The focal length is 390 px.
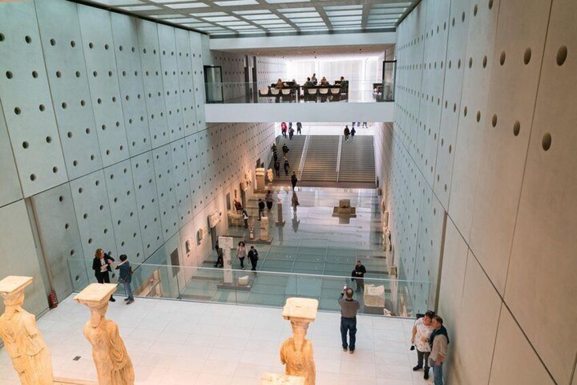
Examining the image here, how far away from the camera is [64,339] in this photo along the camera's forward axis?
320 inches

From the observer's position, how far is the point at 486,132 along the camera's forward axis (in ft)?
17.1

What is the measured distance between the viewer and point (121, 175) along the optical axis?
12.3 metres

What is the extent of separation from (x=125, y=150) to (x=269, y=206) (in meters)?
10.6

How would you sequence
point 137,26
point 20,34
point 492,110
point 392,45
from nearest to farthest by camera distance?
point 492,110
point 20,34
point 137,26
point 392,45

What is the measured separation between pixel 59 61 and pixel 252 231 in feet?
38.3

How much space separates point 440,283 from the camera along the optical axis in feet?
24.6

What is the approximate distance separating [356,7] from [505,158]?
10344 millimetres

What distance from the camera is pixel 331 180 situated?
2956 centimetres

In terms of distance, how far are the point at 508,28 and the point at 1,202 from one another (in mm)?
9466

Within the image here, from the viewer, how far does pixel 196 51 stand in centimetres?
1761

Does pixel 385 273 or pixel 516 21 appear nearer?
pixel 516 21

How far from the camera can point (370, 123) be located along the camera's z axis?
39.3m

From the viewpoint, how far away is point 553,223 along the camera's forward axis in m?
3.38

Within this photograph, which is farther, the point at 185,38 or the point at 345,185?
the point at 345,185

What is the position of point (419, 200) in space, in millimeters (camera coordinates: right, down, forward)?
(3400, 212, 10031)

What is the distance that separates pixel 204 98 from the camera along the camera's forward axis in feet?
60.2

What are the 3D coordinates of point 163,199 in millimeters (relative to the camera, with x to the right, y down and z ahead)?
(-4831, 263, 14953)

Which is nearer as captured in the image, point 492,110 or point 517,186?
point 517,186

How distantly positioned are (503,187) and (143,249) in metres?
11.9

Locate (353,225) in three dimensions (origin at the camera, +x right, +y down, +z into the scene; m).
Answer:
(3.38, 1.74, 20.12)

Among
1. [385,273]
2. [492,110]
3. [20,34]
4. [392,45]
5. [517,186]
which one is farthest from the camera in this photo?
[392,45]

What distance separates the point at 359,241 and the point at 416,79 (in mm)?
8885
